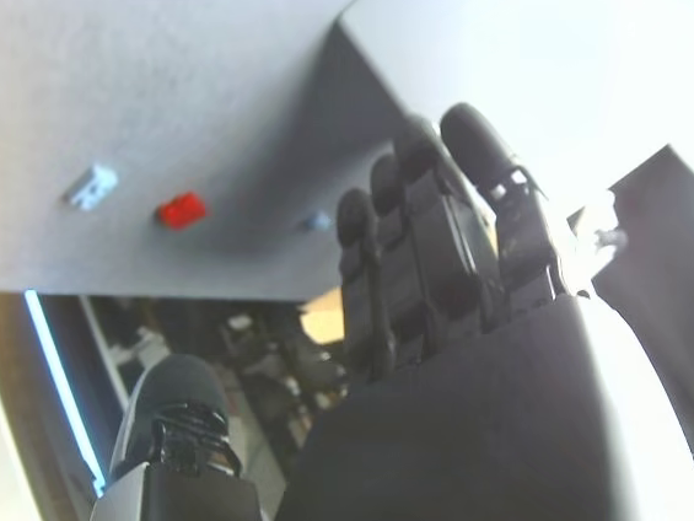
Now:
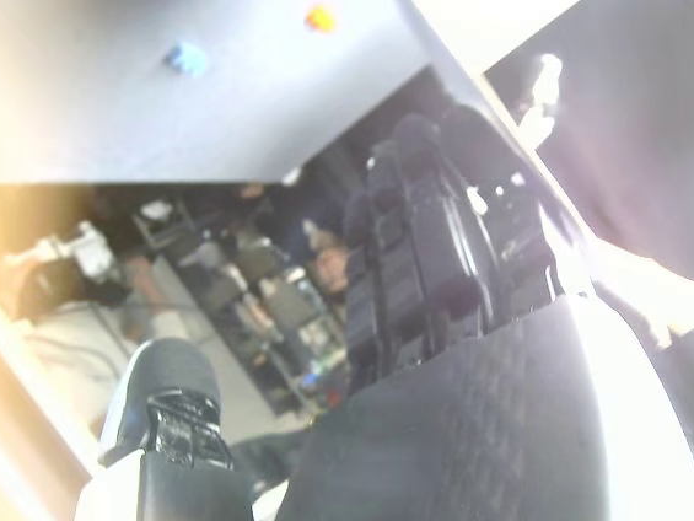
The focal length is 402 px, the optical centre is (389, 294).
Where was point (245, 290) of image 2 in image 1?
[299, 400]
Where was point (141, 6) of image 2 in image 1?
[305, 191]
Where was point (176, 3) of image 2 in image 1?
[325, 188]
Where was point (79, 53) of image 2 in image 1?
[261, 216]
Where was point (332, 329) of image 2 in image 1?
hidden
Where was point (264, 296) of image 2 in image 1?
[318, 408]
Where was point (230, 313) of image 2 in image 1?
[284, 428]
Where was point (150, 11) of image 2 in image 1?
[309, 193]
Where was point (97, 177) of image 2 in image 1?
[237, 294]
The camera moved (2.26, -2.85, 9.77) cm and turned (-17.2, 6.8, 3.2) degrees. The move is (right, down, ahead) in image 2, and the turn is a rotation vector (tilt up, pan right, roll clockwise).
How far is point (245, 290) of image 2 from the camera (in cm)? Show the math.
Match in image 1: (299, 400)
Lens distortion: small
Corrected for the turn = (299, 400) rotated by (17.2, -6.8, -3.2) degrees = (254, 284)
Disparity in x = 254 − 245 = 9 px, too small to triangulate
Depth ≈ 234.5 cm
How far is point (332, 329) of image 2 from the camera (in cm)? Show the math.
Match in image 1: hidden, so can't triangulate
Depth ≈ 233.0 cm
